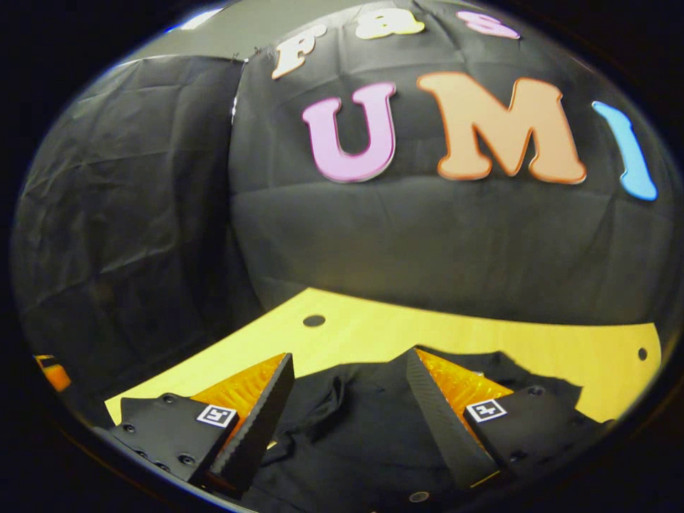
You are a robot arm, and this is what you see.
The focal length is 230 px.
> Please identify which of pixel <390, 142> and pixel <473, 387> is nearest the camera.
pixel <473, 387>
> Estimate the camera's range to pixel <232, 410>. Report lengths in inches. Leave out the unit.
2.6
> Which is closer to where the photo was taken from, pixel <445, 260> or pixel <482, 360>?
pixel <482, 360>
> Which is nearest the camera out of pixel <175, 296> and pixel <434, 417>?
pixel <434, 417>
> Let me check the distance from pixel <482, 360> to pixel <434, 417>. Report lengths in inches. Leave out the unit.
13.3
